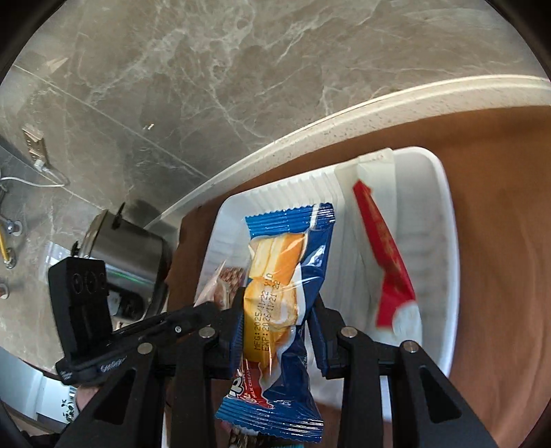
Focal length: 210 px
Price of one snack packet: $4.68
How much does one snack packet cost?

One snack packet costs $4.68.

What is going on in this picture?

A black gripper is holding a shiny blue and orange snack packet over a white bin on a brown surface.

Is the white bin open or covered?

Open

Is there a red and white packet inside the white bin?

Yes, a red and white packet is lying in the bin.

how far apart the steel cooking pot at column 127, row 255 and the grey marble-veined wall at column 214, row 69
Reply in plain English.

Close to 38.5 cm.

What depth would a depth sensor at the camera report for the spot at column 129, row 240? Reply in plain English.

Somewhere near 37.7 cm.

